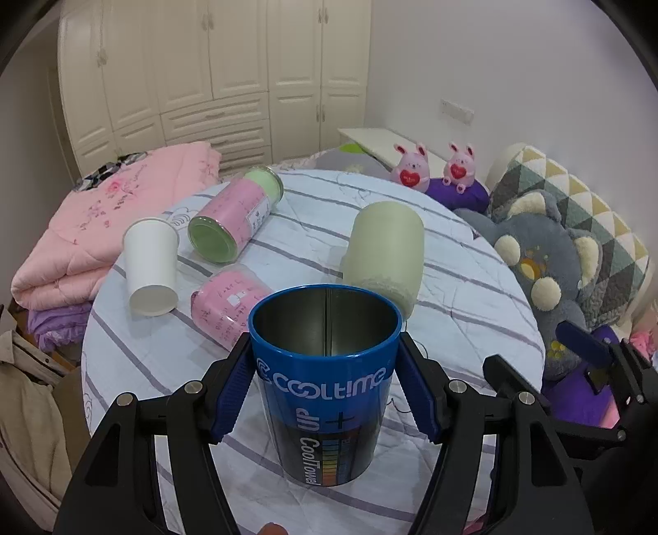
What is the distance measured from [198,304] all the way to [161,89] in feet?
6.040

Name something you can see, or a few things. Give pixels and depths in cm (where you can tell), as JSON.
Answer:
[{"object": "quilted round table", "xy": [473, 305], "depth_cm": 23.8}, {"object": "white paper cup", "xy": [150, 264], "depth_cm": 19.9}, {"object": "pink cup", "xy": [230, 305], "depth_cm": 16.9}, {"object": "pale green cup", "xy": [387, 251], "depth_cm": 20.3}, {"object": "pink quilt", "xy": [91, 235]}]

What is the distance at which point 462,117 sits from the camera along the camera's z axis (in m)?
0.978

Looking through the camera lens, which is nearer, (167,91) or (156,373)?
(156,373)

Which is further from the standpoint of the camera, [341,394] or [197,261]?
[197,261]

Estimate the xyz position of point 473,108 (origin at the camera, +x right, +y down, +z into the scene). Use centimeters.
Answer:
(73.4, -79.7, 88.3)

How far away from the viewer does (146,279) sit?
0.619ft

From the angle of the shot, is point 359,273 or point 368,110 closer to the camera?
point 359,273

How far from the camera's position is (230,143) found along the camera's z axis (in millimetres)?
1594

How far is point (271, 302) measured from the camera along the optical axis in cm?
11.8

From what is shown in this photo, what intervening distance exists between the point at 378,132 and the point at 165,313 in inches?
67.00

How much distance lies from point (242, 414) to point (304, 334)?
0.307ft

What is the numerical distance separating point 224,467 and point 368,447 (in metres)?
0.108

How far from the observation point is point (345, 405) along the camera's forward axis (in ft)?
0.278

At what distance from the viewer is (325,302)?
13.1cm

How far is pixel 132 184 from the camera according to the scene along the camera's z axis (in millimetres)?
782

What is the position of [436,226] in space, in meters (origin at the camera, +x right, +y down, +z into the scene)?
(0.162, -0.064, 0.334)

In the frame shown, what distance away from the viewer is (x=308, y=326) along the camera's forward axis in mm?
133
